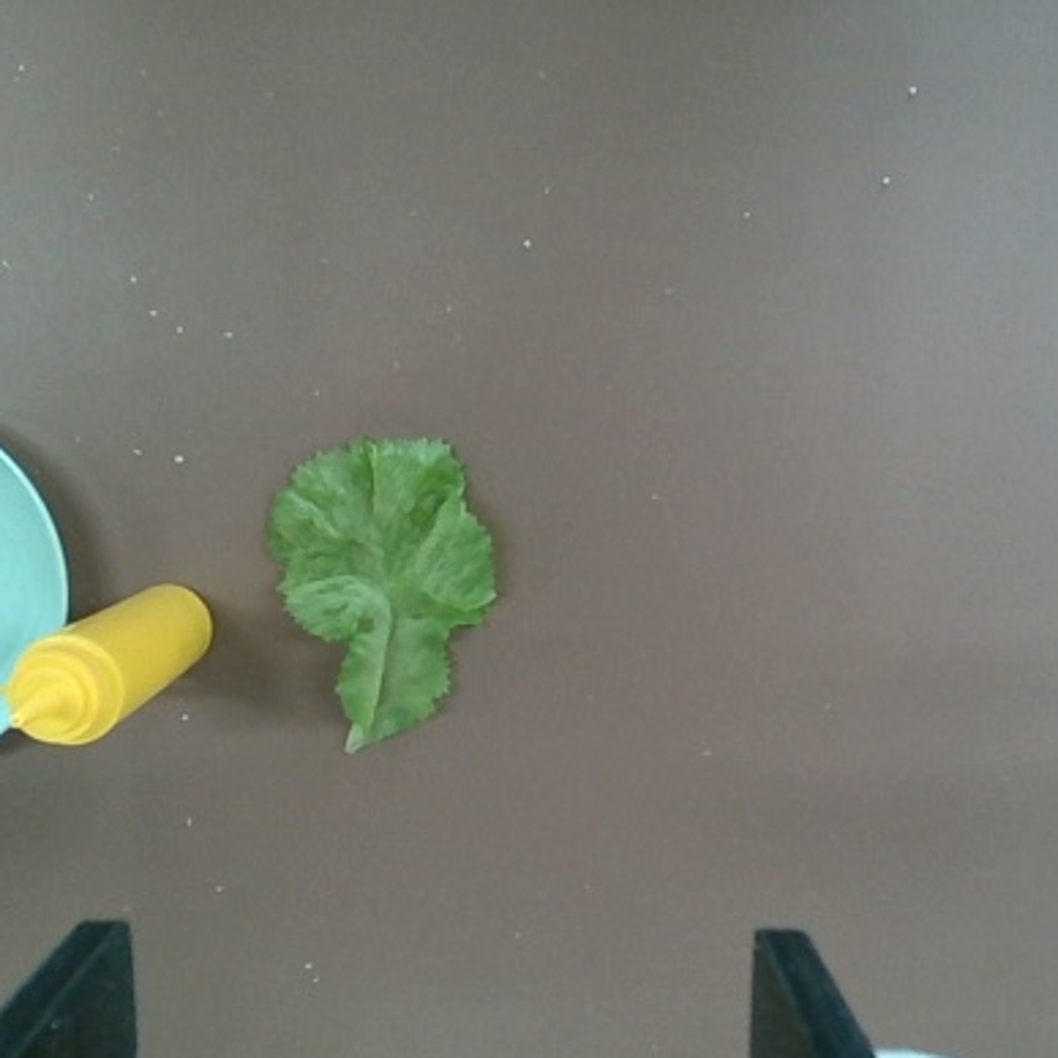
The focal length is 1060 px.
Tap the yellow squeeze bottle seen at column 113, row 666 on its right side, camera view. Does the yellow squeeze bottle seen at column 113, row 666 end up farther or closer, relative to the green lettuce leaf?
(A) farther
(B) closer
Answer: A
If someone said the yellow squeeze bottle seen at column 113, row 666 is to the right of the green lettuce leaf in this photo, would they be wrong?
(A) yes
(B) no
Answer: A
